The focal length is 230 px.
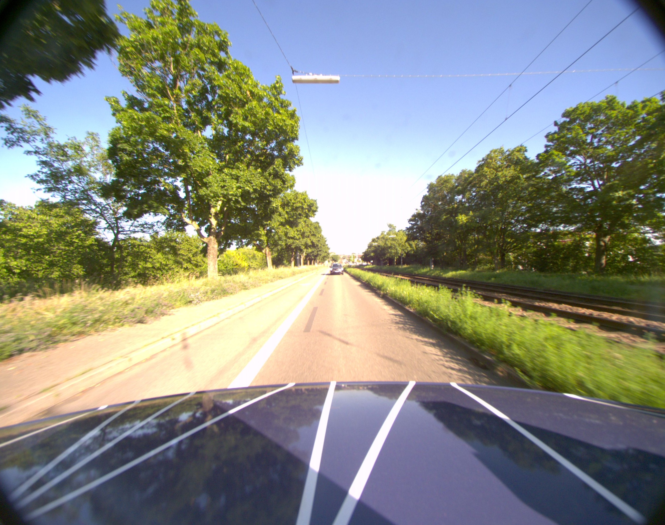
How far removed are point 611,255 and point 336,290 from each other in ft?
106

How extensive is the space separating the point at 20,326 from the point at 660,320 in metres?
15.6

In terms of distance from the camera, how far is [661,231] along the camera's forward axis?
768 inches

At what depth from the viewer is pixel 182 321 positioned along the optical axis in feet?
21.9

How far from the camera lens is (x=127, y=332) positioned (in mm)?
5484

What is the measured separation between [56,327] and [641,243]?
137ft

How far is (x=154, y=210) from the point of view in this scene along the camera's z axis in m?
10.3

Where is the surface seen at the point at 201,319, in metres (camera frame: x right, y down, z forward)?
(-4.00, 1.64, 7.05)

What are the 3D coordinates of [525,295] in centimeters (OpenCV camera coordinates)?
(895, 144, 1090)

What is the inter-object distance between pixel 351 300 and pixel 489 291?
6.87 meters

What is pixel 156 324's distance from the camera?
6.42 m

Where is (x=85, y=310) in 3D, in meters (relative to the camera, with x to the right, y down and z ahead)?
(-5.57, 1.02, 5.25)

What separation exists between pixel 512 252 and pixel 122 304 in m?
46.2

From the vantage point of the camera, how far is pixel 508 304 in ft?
26.5

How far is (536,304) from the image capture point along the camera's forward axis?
8.00 meters

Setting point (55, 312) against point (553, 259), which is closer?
point (55, 312)

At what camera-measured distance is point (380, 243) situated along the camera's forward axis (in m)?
79.9

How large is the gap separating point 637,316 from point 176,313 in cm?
1387

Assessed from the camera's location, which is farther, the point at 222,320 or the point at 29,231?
the point at 29,231

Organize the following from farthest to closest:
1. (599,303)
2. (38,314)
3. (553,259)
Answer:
1. (553,259)
2. (599,303)
3. (38,314)

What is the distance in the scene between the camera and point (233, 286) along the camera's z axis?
477 inches

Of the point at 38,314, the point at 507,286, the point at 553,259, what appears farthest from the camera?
the point at 553,259

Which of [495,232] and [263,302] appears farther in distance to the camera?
[495,232]
